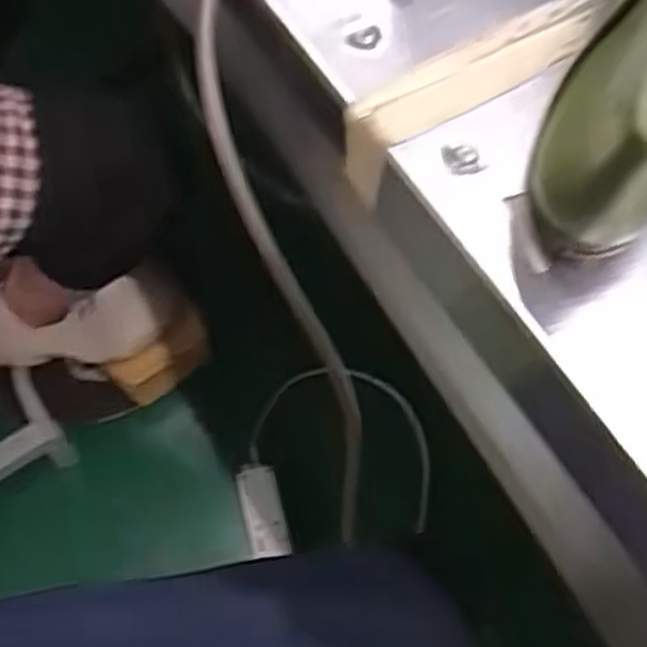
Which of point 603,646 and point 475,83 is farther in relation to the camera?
point 603,646

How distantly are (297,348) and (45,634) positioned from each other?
666mm

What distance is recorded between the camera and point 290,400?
112.1 cm

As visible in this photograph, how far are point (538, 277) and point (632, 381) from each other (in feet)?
0.20

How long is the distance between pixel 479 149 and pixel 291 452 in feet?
2.61

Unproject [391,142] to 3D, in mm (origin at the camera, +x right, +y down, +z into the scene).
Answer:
(30, -79, 390)

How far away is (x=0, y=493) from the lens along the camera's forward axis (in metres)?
1.10

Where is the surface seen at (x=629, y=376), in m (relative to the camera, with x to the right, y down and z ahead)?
(0.119, 0.021, 0.337)

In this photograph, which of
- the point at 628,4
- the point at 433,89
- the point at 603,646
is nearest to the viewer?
the point at 628,4

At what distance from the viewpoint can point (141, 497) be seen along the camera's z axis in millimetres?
1140

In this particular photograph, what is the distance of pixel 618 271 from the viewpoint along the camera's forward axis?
36.5 centimetres

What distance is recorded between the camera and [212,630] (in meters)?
0.46

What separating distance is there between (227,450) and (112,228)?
496mm

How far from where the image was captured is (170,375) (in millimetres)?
1083

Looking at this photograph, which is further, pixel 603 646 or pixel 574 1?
pixel 603 646

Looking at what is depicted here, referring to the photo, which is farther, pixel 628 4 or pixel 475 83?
pixel 475 83

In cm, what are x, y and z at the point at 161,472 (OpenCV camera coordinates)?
(-21.9, 20.2, 113.9)

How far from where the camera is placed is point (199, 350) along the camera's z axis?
106.7 cm

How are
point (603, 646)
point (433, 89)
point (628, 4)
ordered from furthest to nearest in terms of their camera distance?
point (603, 646) > point (433, 89) > point (628, 4)

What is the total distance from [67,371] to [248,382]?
23.4 cm

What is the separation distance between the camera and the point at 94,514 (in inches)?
44.46

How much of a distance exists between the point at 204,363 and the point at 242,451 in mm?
140

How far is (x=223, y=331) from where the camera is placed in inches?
41.41
